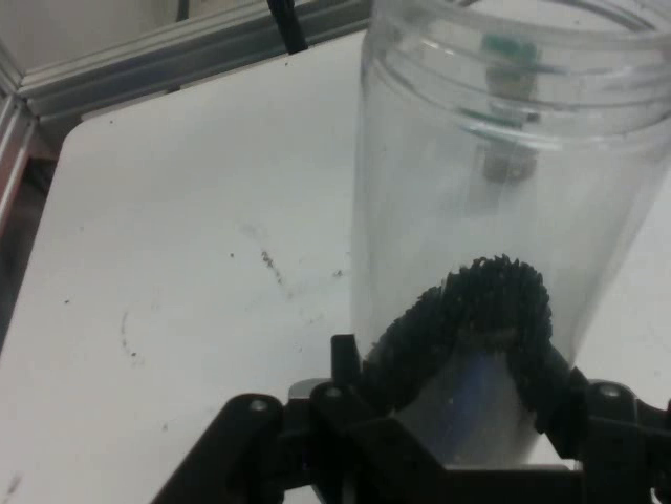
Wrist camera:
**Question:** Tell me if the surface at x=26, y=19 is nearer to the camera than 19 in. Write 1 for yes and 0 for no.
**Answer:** 0

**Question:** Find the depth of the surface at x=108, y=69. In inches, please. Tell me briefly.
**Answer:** Around 33.1 in.

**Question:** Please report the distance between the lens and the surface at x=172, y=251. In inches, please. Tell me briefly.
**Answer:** Around 19.8 in.

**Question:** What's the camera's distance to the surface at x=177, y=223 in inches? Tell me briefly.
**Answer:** Approximately 20.7 in.

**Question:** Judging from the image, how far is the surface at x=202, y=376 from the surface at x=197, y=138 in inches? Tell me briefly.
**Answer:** It comes to 10.5 in.

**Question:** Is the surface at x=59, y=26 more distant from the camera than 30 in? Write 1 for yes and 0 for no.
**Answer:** 1

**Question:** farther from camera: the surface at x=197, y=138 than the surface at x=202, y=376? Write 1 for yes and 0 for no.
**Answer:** 1

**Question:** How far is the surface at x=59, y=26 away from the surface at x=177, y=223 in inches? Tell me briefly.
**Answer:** Straight line: 32.0 in.

